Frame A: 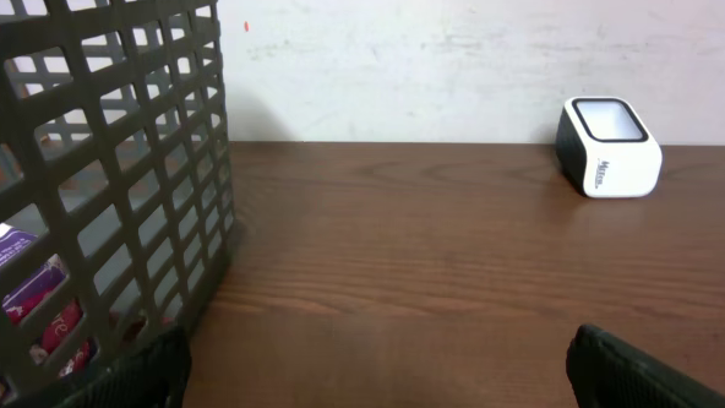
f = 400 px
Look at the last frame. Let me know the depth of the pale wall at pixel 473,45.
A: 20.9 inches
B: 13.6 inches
A
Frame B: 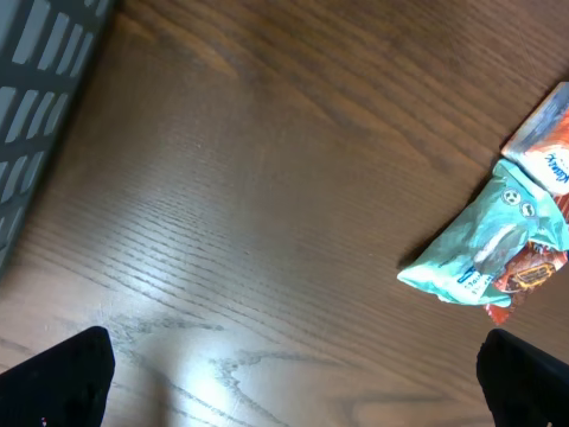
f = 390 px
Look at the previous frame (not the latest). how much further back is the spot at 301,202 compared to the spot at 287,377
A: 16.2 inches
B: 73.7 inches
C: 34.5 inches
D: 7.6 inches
D
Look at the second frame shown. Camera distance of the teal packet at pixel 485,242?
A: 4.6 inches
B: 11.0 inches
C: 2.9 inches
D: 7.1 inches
B
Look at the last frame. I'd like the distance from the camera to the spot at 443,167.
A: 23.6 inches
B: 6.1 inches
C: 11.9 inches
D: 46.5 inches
C
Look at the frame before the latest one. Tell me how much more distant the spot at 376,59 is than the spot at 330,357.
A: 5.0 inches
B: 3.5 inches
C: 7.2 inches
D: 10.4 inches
D
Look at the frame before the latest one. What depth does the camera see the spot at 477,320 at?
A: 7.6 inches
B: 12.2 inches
B
